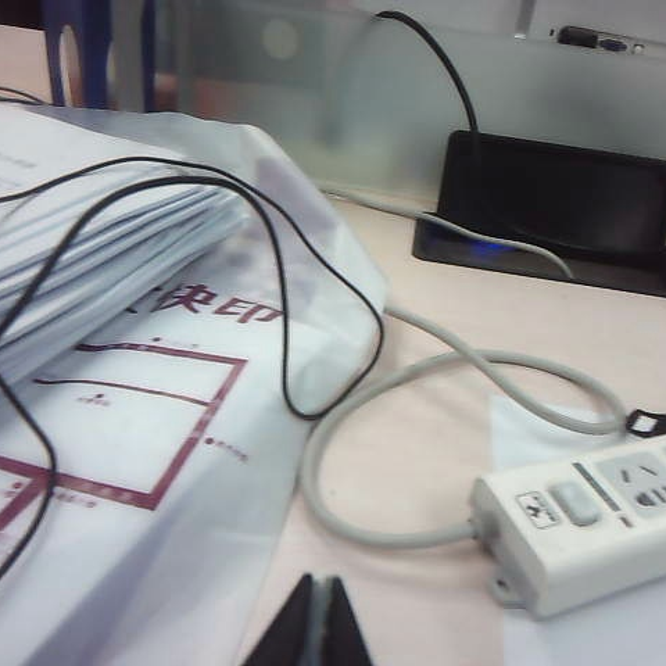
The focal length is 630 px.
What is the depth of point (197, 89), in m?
0.632
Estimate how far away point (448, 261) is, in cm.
54.5
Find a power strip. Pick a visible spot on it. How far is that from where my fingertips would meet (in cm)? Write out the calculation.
Where the fingertips would meet: pixel (320, 587), depth ≈ 9.5 cm
Power strip: pixel (582, 527), depth ≈ 25.9 cm
Forward = object depth − fingertip depth = 25.9 − 9.5 = 16.4 cm
Right of the fingertips ≈ 9.1 cm
Down from the fingertips ≈ 4.1 cm
Straight-line distance = √(forward² + right² + down²) = √(16.4² + 9.1² + 4.1²) = 19.2 cm
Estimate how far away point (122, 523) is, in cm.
24.1
